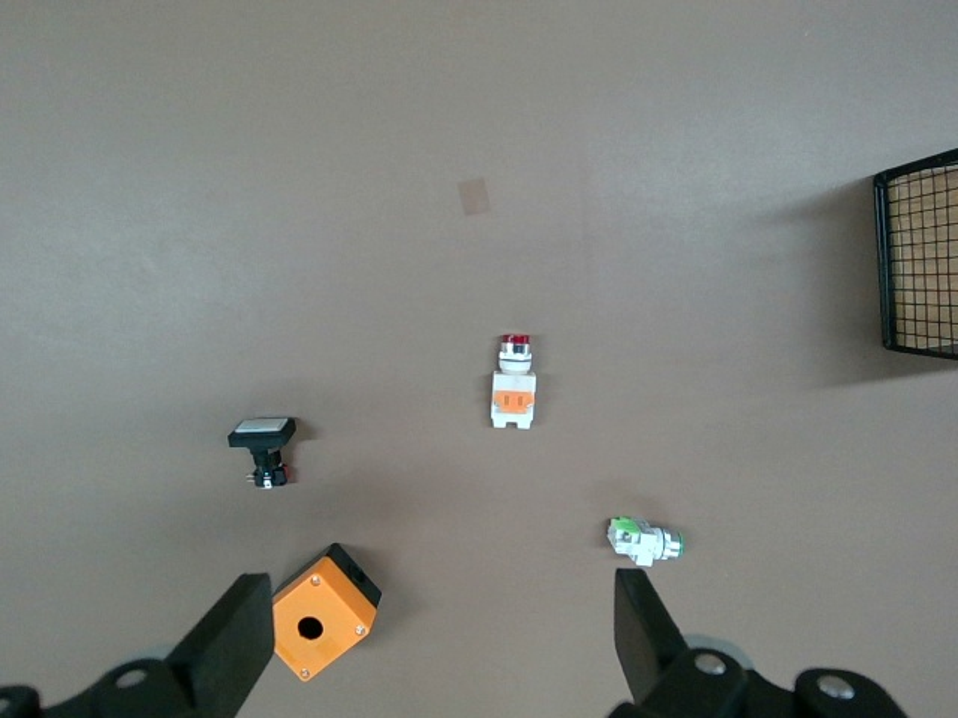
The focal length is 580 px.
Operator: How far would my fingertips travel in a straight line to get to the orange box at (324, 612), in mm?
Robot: The gap is 378 millimeters.
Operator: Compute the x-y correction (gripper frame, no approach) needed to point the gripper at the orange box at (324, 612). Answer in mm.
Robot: Move the gripper 125 millimeters left and 175 millimeters down.
